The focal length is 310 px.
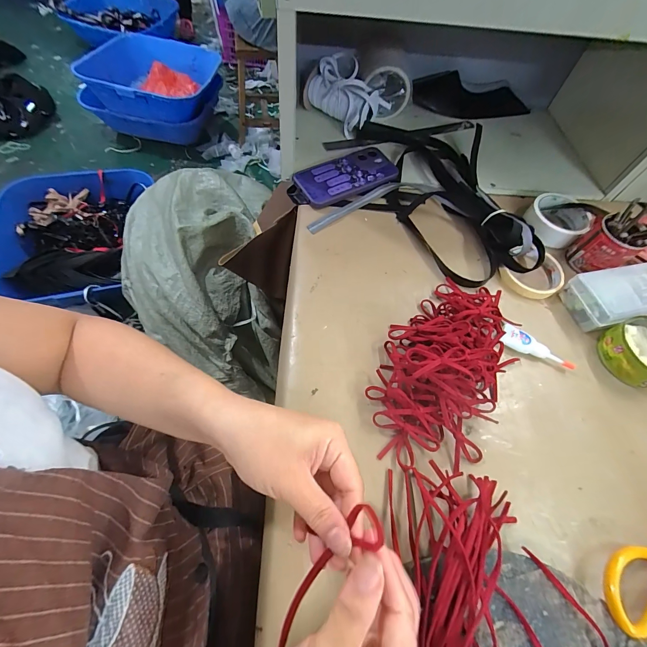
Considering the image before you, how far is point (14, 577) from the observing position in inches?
6.43

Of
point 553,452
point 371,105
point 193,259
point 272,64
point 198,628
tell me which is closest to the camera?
point 198,628

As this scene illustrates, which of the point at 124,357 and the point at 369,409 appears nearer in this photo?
the point at 124,357

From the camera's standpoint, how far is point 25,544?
17.3cm

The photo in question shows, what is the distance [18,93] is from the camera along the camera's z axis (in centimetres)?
130.0

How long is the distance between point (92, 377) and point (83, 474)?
76 mm

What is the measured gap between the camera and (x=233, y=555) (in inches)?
13.14

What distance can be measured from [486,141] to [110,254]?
1.166m

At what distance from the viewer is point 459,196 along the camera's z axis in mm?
502

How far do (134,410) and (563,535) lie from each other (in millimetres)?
414

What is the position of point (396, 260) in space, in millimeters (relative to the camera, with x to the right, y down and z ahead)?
(107, -92, 459)

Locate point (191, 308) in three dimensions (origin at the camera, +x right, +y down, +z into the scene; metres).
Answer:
(-0.310, -0.034, 0.737)

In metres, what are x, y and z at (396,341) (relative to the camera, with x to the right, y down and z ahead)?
(0.090, 0.022, 0.387)

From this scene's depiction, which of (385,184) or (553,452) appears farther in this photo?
(385,184)

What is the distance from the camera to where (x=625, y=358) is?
37.4 centimetres

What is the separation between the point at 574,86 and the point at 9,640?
39.02 inches

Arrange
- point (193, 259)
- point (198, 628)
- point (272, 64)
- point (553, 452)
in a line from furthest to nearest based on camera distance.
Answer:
point (272, 64) > point (193, 259) > point (553, 452) > point (198, 628)

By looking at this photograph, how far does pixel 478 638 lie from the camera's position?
0.257 m

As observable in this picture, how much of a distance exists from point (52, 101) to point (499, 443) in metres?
2.129

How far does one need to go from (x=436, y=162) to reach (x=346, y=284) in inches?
12.40

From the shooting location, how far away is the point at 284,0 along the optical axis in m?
0.315

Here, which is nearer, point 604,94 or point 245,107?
point 604,94

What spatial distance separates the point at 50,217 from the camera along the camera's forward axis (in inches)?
42.79
